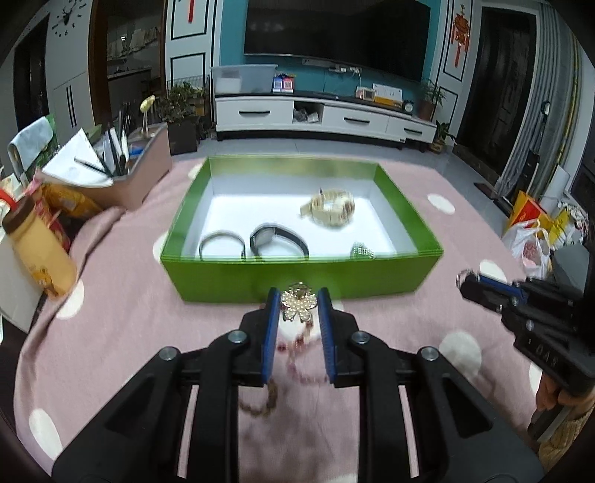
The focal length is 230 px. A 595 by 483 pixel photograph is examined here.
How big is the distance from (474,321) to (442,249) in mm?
131

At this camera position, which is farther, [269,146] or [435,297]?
[269,146]

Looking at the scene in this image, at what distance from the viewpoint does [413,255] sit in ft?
0.647

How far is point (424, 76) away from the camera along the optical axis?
1.648 metres

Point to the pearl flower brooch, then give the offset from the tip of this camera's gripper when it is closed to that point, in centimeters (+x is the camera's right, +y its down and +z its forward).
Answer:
(298,305), offset (0.1, 0.7, 0.3)

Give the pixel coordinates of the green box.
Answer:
(297, 277)

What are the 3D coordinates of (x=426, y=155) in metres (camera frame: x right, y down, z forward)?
(1.357, -0.846, 2.018)

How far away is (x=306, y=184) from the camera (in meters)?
0.364

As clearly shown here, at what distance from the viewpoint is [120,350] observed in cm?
16.1

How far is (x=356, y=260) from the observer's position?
0.622 ft

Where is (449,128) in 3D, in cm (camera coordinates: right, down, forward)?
(183.9, -129.1, 208.4)

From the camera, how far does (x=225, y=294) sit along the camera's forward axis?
0.685 feet

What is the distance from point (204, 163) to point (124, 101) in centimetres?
319.7

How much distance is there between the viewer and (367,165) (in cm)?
34.9

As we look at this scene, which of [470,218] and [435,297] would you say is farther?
[470,218]

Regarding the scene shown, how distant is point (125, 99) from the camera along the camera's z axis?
1.985 m

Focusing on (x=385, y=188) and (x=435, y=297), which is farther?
(x=385, y=188)

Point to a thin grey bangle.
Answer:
(221, 243)

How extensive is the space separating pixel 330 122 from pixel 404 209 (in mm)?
1672

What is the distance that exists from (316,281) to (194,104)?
1914 millimetres
